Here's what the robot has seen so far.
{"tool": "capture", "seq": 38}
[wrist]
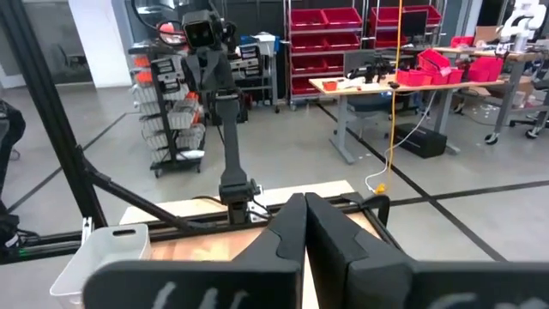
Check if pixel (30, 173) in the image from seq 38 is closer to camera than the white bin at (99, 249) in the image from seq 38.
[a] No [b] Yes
[a]
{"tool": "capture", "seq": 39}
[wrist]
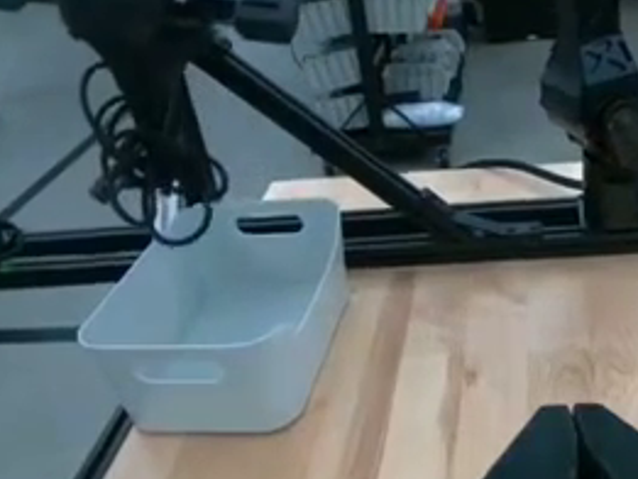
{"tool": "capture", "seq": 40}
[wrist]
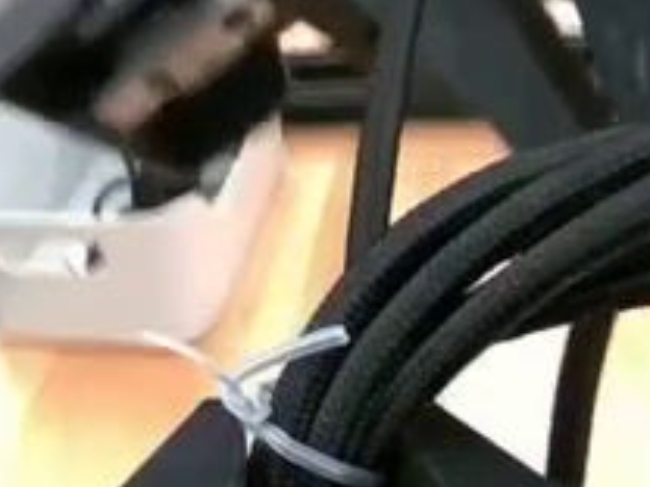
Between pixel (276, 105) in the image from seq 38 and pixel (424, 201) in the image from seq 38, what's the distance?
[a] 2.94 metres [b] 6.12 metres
[a]
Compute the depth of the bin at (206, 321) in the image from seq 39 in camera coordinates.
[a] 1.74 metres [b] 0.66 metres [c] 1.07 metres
[b]
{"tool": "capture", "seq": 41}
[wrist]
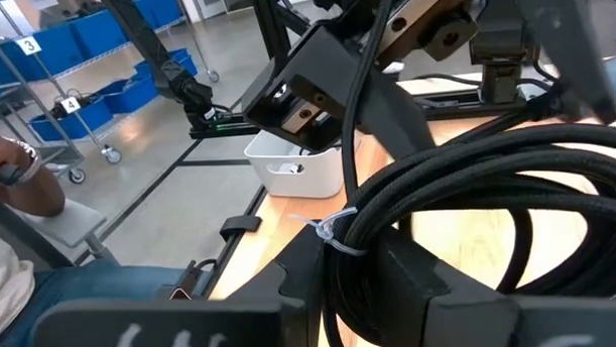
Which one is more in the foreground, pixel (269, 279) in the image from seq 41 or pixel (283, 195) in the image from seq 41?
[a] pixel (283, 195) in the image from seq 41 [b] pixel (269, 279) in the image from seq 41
[b]
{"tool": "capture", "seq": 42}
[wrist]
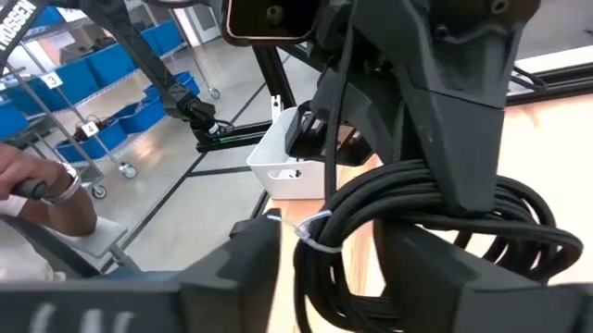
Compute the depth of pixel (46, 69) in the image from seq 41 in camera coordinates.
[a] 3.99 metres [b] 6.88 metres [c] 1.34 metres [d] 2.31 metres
[d]
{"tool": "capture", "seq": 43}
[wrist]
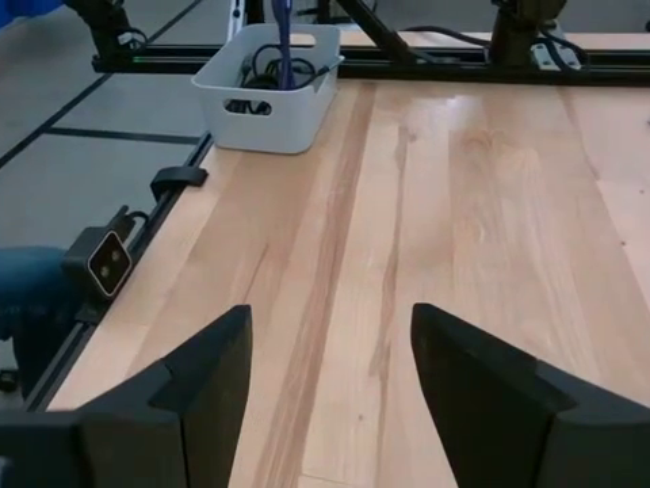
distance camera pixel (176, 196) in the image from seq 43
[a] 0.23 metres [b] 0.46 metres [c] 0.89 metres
[b]
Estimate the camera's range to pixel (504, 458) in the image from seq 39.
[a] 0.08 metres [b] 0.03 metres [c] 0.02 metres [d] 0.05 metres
[a]
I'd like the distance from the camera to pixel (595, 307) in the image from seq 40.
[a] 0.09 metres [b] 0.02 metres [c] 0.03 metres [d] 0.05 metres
[a]
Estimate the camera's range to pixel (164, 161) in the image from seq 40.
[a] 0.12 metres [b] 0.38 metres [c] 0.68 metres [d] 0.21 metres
[d]
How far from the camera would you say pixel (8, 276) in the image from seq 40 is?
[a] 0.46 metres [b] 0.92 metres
[a]
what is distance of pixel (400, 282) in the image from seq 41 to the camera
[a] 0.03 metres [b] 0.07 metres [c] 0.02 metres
[b]
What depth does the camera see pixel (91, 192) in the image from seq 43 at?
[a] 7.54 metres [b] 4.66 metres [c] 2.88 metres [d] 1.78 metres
[d]
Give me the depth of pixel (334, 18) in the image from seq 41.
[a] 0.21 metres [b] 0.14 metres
[b]
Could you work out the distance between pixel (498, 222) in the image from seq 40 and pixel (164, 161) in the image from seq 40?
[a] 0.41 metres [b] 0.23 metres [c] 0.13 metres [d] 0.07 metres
[c]
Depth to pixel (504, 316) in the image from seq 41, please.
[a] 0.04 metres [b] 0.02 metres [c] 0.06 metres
[a]
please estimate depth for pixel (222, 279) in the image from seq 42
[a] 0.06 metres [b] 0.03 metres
[a]
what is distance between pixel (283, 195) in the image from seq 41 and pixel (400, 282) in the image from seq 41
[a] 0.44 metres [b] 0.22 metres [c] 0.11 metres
[a]
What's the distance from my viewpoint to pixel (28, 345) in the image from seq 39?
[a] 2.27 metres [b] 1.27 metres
[a]
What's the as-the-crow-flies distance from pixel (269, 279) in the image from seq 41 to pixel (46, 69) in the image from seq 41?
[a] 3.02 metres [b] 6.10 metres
[a]
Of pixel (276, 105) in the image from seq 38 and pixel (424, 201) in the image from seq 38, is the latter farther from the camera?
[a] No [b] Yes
[a]
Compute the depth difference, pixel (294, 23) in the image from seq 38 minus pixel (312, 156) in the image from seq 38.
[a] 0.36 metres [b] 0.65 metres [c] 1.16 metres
[c]
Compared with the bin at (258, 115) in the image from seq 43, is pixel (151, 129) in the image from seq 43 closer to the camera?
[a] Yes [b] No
[b]
